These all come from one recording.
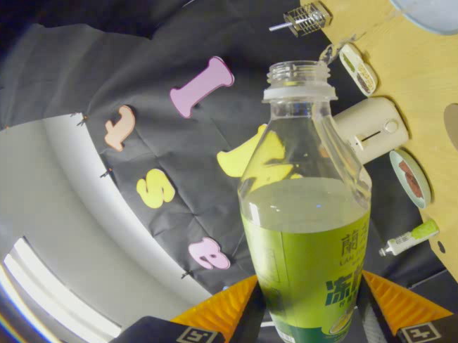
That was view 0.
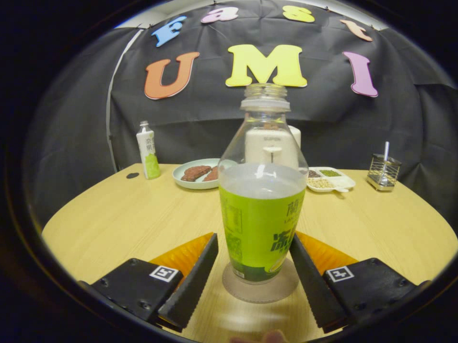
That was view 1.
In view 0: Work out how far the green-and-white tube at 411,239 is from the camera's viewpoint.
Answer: About 18.2 in from the camera.
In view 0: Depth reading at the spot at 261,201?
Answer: It's 3.3 in away.
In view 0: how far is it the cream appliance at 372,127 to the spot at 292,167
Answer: Straight line: 16.5 in.
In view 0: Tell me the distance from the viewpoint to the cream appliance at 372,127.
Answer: 15.3 in from the camera.
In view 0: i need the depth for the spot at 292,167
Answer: About 3.1 in from the camera.
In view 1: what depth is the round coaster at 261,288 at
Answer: It's about 4.7 in away.
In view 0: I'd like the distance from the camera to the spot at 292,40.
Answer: Roughly 25.2 in.
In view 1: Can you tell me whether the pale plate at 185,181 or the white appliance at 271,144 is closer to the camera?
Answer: The white appliance is closer.
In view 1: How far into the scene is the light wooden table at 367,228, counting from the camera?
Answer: Looks like 7.1 in.
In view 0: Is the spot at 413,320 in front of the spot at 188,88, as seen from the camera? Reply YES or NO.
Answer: YES.
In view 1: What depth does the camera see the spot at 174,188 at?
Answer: I'd estimate 16.4 in.
